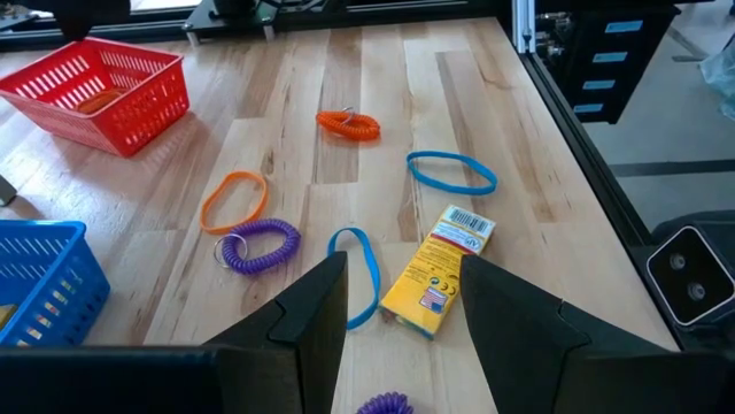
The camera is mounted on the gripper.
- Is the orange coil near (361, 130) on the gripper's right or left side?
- Left
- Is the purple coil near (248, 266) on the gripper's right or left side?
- Left
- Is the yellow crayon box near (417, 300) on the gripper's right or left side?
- Right
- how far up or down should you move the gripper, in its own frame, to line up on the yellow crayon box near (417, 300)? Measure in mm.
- Down 70 mm
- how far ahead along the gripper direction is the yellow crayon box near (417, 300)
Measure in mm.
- 92 mm
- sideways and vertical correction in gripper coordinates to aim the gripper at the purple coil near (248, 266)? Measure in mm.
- Left 93 mm and down 66 mm
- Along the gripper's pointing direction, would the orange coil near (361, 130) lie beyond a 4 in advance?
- Yes
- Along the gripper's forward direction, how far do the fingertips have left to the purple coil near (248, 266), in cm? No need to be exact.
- 13 cm
